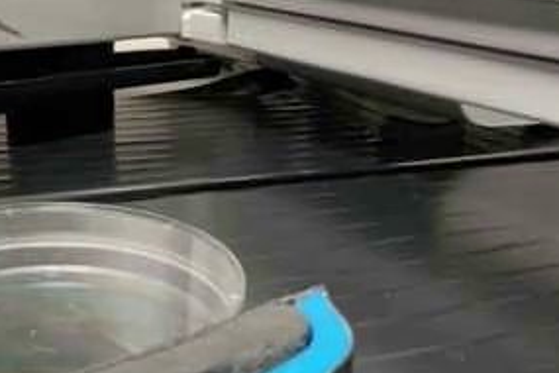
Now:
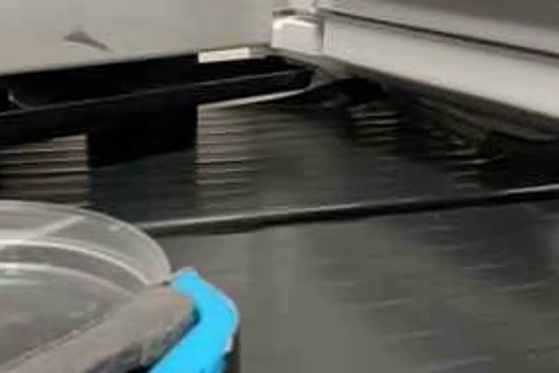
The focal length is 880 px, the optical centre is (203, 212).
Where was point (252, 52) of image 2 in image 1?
[163, 41]
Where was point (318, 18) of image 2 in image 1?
[223, 9]
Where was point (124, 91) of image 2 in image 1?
[40, 75]
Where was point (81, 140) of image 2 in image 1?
[0, 120]
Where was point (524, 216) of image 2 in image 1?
[404, 184]
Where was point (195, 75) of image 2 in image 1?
[110, 62]
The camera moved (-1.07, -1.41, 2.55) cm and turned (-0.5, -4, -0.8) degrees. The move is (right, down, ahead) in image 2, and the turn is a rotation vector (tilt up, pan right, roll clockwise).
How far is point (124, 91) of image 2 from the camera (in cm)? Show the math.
Match in image 1: (40, 75)
Lens distortion: small
With the camera's turn undone = (40, 75) rotated by (0.5, 4, 0.8) degrees = (105, 67)
Shift in y = 67 - 91 = -24 px
Pixels from centre = 67 - 212 = -145 px
Depth = (focal length · move down - pixels from centre · move ahead) / shift = (880 · (-1.41) - (-145) · 2.55) / (-24) = (-1240.8 - (-369.75)) / (-24) = -871.05 / (-24) = 36.3 cm
